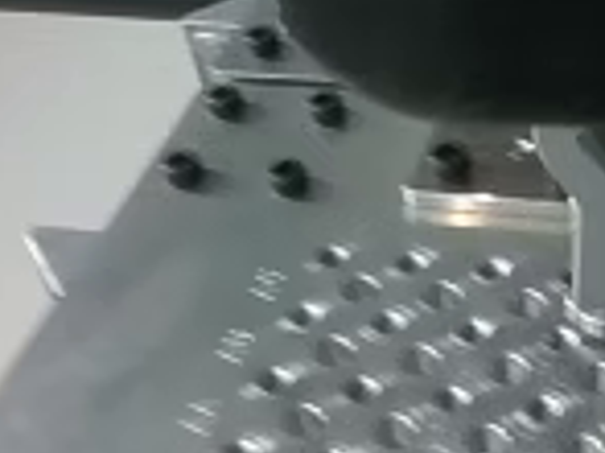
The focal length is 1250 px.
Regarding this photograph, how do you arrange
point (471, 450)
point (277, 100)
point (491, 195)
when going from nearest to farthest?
1. point (471, 450)
2. point (491, 195)
3. point (277, 100)

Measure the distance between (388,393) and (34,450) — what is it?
7.4 cm

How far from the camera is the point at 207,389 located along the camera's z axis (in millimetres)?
281

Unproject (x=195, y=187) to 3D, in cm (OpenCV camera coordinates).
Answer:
(-2.7, -1.0, 33.6)

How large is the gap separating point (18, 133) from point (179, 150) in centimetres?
129.7

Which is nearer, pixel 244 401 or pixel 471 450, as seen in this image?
pixel 471 450

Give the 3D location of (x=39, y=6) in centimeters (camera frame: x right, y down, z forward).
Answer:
(-10.1, -8.6, 51.5)

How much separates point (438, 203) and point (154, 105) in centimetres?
131.3

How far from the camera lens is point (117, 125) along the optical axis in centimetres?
157.7

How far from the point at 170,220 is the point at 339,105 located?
2.23 inches

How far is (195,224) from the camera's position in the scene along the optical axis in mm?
324

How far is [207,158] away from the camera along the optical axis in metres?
0.344

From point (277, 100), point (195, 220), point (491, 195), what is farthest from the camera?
point (277, 100)

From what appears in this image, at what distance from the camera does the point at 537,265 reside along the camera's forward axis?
28.9cm

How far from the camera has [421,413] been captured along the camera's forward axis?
263mm

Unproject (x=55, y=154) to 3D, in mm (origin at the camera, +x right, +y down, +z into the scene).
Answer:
(-287, -86, 1559)

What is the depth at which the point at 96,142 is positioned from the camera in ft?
5.124

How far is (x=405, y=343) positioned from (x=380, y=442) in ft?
0.087

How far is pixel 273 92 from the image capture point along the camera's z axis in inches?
14.26

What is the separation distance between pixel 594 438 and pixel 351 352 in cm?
6.1

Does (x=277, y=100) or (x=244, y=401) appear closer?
(x=244, y=401)

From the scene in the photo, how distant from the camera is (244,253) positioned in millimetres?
312

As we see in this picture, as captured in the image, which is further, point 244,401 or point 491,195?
point 491,195
